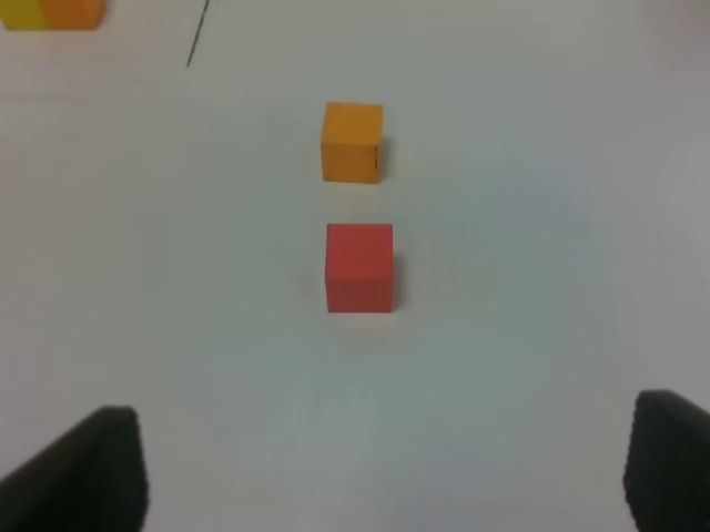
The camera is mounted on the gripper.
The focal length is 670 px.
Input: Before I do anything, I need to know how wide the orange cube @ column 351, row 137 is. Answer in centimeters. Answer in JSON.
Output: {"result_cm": 4.0}
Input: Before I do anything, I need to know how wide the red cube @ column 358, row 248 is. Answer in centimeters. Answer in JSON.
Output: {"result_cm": 3.9}
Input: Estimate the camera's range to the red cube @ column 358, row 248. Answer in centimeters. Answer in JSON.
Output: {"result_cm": 39.9}
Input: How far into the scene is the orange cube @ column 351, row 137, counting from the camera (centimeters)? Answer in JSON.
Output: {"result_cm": 45.8}
